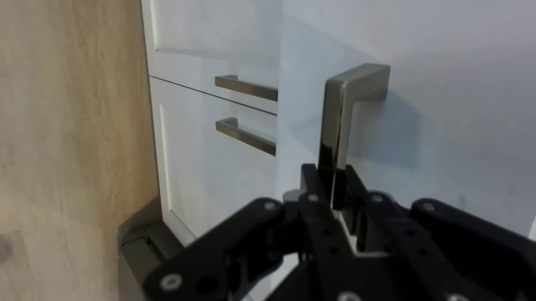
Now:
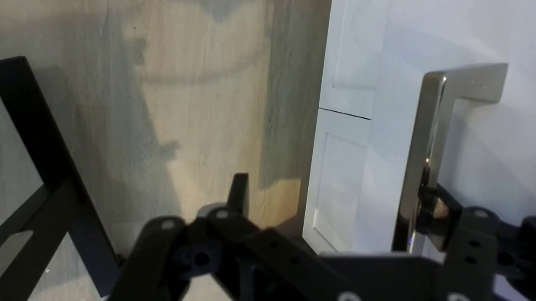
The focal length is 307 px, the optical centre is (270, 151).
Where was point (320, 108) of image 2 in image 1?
[151, 76]
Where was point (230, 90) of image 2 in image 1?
[24, 62]
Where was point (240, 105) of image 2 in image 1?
[46, 80]
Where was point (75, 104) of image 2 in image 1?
out of view
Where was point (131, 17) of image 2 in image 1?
out of view
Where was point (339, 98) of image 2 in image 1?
[165, 63]
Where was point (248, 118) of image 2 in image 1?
[63, 97]
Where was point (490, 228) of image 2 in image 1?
on the gripper
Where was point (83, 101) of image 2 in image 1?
out of view
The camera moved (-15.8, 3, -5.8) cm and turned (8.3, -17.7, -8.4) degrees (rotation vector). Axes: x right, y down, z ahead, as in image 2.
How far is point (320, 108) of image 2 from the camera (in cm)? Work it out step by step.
Same point in image 1: (151, 76)
Lens distortion: small
Corrected for the turn = (151, 76) rotated by (-8.3, 17.7, 8.4) degrees = (261, 117)
Parallax in x = 261 - 320 = -59 px
Pixels from centre = 261 - 270 = -9 px
Depth = (focal length * move right - pixels from centre * move ahead) / parallax = (307 * (-15.8) - (-9) * (-5.8)) / (-59) = (-4850.6 - 52.2) / (-59) = -4902.8 / (-59) = 83.1 cm
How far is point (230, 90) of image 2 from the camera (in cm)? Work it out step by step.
Same point in image 1: (24, 62)
Lens distortion: small
Corrected for the turn = (24, 62) rotated by (-8.3, 17.7, 8.4) degrees = (166, 97)
Parallax in x = 166 - 230 = -64 px
Pixels from centre = 166 - 270 = -104 px
Depth = (focal length * move right - pixels from centre * move ahead) / parallax = (307 * (-15.8) - (-104) * (-5.8)) / (-64) = (-4850.6 - 603.2) / (-64) = -5453.8 / (-64) = 85.2 cm
